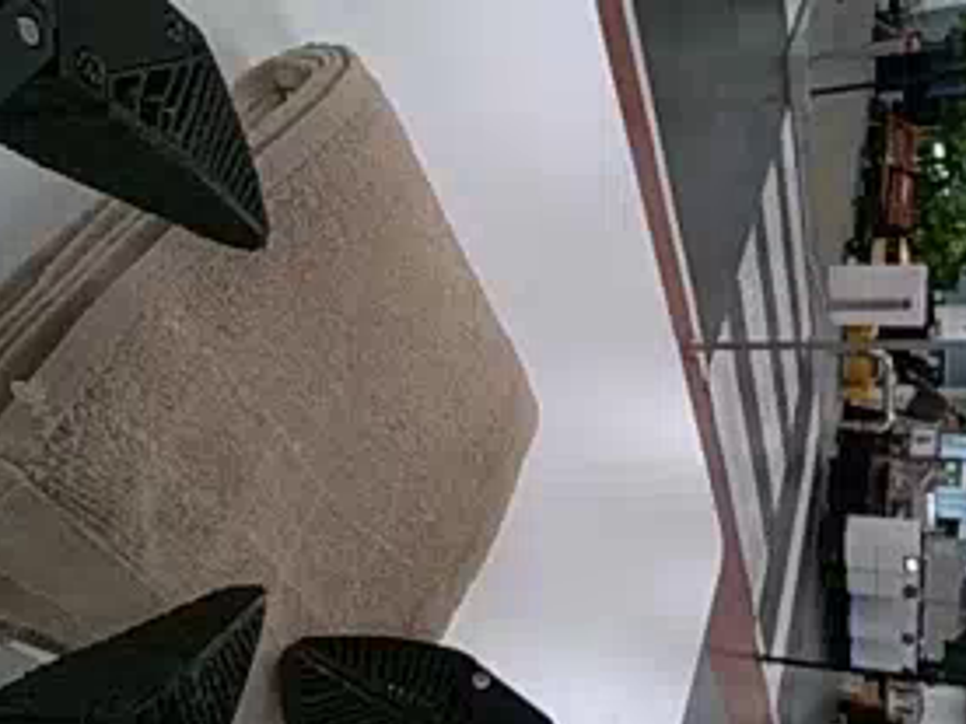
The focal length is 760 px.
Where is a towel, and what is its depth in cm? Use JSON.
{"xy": [225, 417], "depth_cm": 20.7}
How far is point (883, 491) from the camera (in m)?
7.669
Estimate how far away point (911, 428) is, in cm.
764.1
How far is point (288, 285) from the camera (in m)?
0.224
